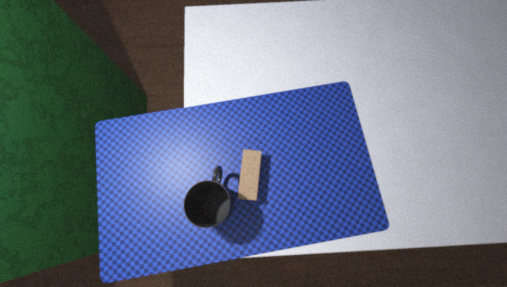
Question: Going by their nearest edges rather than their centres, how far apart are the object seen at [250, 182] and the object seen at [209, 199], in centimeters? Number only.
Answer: 1.1

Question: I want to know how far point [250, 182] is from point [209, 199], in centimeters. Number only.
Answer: 10.9

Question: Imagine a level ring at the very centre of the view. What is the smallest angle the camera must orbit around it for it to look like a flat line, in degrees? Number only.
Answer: 77

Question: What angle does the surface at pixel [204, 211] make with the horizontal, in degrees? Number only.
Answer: 0

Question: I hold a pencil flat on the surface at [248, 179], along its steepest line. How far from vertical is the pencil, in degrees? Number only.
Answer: 90

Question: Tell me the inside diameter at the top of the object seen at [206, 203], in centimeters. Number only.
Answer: 8.6

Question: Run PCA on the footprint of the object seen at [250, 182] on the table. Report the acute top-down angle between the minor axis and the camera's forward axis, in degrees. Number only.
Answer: 84

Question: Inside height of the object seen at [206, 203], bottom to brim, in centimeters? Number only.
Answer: 11.4

